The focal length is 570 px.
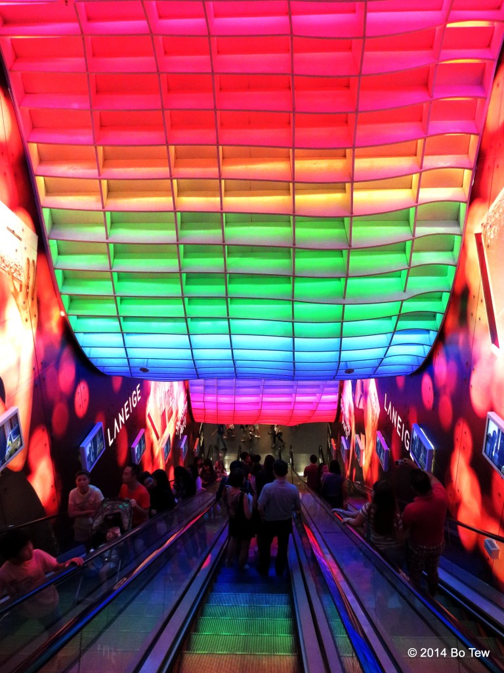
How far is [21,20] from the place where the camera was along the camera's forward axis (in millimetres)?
6938

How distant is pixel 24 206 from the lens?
8508mm

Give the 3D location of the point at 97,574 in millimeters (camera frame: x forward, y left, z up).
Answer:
(4566, 1238, -1900)

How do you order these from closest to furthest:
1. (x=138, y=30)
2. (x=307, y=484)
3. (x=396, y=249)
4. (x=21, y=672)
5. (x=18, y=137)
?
(x=21, y=672)
(x=138, y=30)
(x=18, y=137)
(x=396, y=249)
(x=307, y=484)

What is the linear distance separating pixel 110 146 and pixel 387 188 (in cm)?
430

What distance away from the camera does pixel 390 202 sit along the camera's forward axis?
880 centimetres

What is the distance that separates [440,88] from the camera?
7.49 m

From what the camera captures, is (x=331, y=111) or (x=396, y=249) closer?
(x=331, y=111)

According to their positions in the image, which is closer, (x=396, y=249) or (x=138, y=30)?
(x=138, y=30)

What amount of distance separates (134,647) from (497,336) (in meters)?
5.68

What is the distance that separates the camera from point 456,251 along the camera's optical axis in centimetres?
952

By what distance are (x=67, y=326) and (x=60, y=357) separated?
26.8 inches

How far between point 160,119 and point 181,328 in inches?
173

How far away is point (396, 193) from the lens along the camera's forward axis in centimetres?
892

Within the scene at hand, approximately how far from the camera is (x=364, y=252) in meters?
9.97

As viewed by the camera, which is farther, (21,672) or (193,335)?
(193,335)

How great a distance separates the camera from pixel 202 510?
30.1 ft

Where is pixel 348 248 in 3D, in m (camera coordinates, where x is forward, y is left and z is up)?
(9.23, -1.56, 1.43)

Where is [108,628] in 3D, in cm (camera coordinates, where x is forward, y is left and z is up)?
(375, 94, -192)

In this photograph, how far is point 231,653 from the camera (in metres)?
4.30

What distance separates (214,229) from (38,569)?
6233mm

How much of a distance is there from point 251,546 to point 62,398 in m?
4.32

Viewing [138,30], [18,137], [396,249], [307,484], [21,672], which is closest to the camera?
[21,672]
